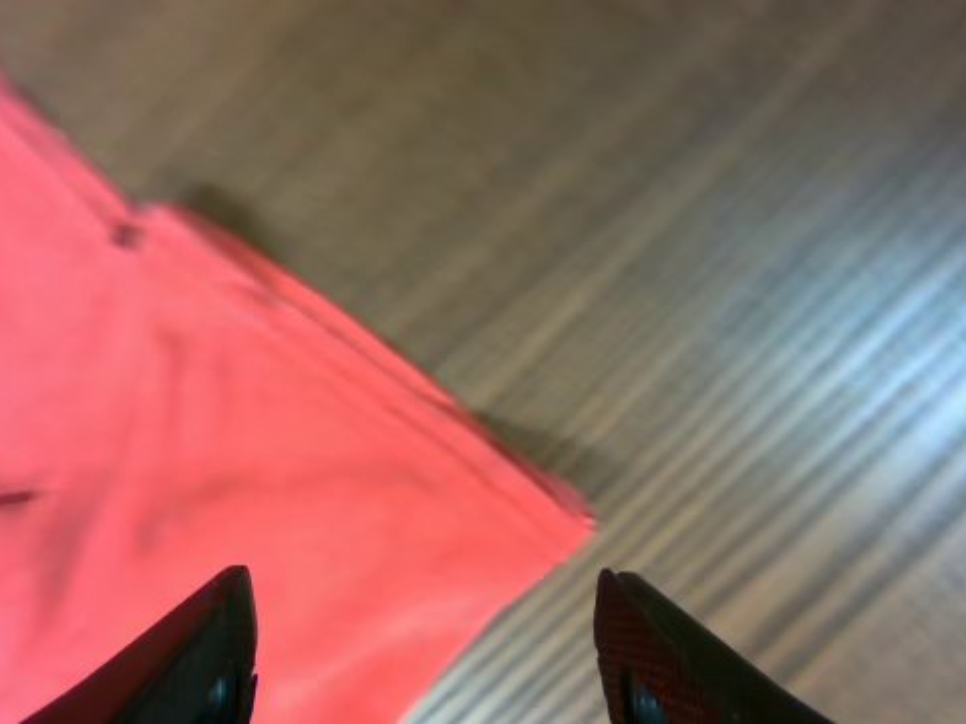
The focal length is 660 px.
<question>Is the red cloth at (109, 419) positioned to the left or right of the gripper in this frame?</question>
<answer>The red cloth is positioned to the gripper's left.</answer>
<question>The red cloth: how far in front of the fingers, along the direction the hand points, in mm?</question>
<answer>For the fingertips to be even with the red cloth, the arm must advance 111 mm.</answer>
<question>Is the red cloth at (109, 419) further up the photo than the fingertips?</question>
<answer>Yes.</answer>
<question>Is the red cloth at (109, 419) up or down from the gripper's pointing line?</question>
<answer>In gripper coordinates, the vertical direction toward the red cloth at (109, 419) is down.</answer>
